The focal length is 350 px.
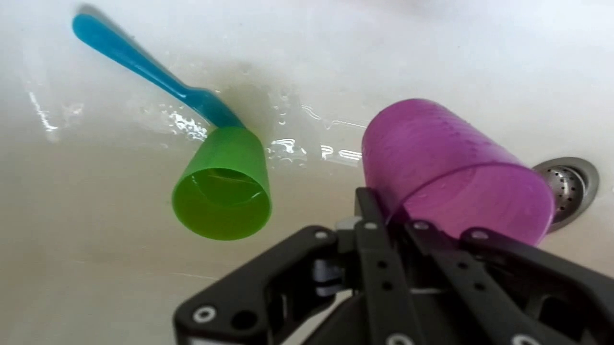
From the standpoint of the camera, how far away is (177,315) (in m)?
0.083

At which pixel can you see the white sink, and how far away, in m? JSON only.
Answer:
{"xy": [96, 287], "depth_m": 0.419}

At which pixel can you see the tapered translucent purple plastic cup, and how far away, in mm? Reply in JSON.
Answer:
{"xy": [450, 161], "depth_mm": 133}

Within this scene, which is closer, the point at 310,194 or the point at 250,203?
the point at 250,203

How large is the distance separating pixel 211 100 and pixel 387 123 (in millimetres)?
200

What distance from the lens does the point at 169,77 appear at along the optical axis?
0.311 meters

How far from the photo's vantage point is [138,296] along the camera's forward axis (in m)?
0.430

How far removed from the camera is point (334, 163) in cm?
36.4

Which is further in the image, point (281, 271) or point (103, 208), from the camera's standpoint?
point (103, 208)

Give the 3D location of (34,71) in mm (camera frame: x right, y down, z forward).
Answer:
(-235, -87, 301)

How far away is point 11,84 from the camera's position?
0.297 meters

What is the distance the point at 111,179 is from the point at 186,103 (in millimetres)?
124

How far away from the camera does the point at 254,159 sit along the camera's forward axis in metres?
0.295

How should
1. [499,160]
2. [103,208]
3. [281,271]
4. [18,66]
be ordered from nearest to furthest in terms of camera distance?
[281,271] → [499,160] → [18,66] → [103,208]

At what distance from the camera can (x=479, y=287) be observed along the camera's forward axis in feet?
0.291

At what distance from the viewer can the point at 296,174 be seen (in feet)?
1.212

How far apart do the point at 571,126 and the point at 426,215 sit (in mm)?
276

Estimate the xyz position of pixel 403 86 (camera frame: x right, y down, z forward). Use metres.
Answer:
(0.086, -0.081, 0.325)

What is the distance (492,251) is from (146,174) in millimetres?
339
